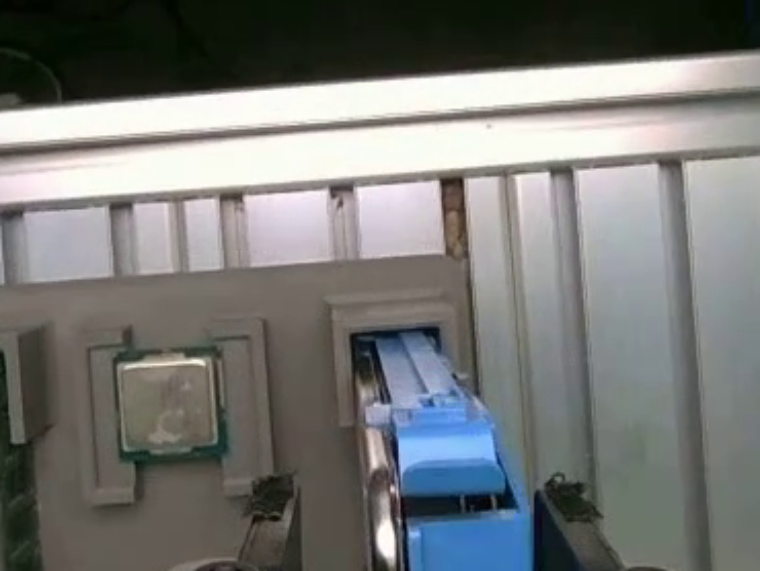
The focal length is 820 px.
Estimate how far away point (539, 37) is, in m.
1.10
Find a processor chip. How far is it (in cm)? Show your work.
Position in the image: (169, 395)
Edges: (166, 351), (172, 456)
Apparent size = sqrt((172 - 166)^2 + (456 - 351)^2) = 105 px
True size: about 3.5 cm
Distance from the camera = focal length * true size / apparent size = 820 * 3.5 / 105 = 27.3 cm
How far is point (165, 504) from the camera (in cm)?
28.0
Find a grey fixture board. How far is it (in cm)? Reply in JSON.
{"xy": [118, 522], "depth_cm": 28.0}
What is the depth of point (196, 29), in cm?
110.9
